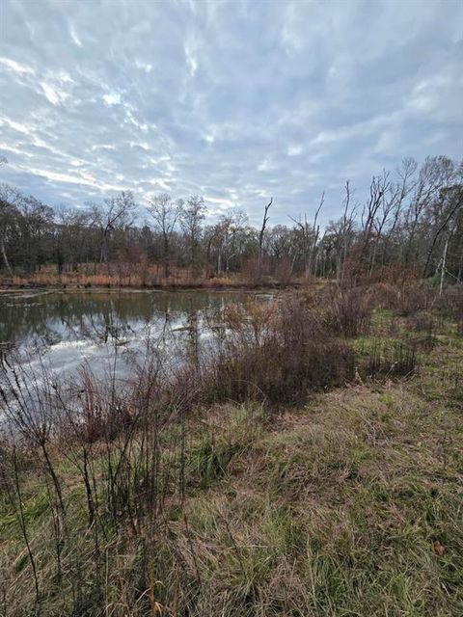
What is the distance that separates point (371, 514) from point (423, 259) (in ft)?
122

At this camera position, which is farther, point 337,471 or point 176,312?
point 176,312

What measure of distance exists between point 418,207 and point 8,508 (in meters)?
42.7

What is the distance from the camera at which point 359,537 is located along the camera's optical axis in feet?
6.70

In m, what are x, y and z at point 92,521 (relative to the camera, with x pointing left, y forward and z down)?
(0.95, 2.05, 1.45)

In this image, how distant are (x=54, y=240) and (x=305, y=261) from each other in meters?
36.8

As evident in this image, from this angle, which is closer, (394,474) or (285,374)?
(394,474)

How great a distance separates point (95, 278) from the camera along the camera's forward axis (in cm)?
3098

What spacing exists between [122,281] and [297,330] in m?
27.2

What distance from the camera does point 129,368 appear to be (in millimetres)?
7047

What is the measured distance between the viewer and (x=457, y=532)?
2031mm

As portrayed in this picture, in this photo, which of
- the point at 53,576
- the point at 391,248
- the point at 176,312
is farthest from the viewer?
the point at 391,248

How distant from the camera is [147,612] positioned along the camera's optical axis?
1.59 m

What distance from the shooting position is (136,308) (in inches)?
727

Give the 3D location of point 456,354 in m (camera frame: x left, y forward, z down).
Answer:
(-4.70, 6.27, 0.96)

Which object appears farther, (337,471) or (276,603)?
(337,471)

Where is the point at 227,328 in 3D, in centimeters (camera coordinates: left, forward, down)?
(12, 865, 57)

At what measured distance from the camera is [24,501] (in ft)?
8.72

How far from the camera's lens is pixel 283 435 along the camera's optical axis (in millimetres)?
3434

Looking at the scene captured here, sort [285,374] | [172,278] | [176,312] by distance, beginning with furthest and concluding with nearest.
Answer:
[172,278], [176,312], [285,374]

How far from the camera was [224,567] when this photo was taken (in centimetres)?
184

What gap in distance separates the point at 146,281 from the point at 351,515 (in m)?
30.6

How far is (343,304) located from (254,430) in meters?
6.51
